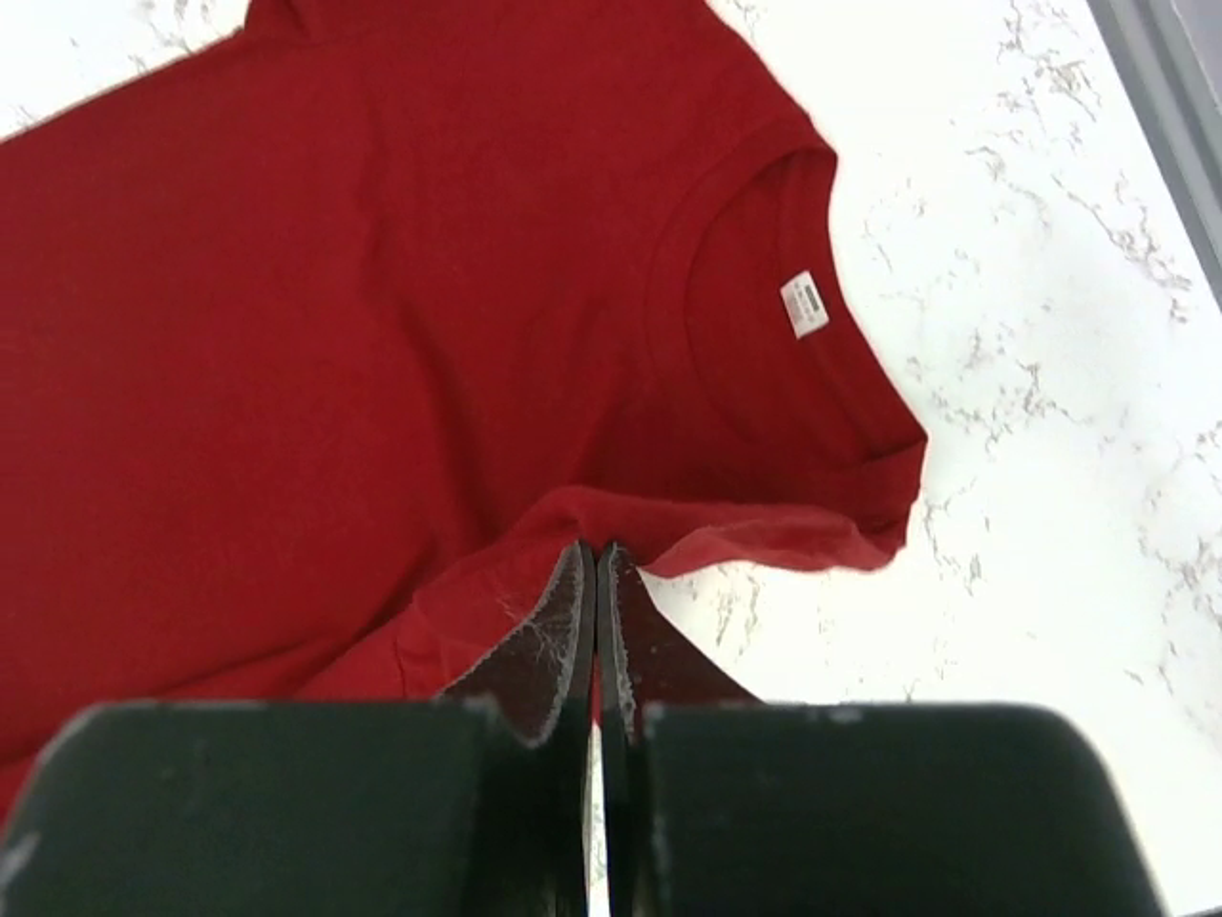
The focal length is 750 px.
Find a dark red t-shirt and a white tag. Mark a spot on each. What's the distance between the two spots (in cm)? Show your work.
Dark red t-shirt: at (401, 297), depth ≈ 39.0 cm
White tag: at (804, 304), depth ≈ 36.1 cm
Difference across the image ≈ 20.3 cm
Depth difference = 39.0 - 36.1 = 2.9 cm
Straight-line distance = sqrt(difference across the image^2 + depth difference^2) = sqrt(20.3^2 + 2.9^2) = 20.5 cm
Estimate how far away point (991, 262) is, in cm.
35.9
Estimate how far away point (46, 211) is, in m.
0.424
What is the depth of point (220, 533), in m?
0.392
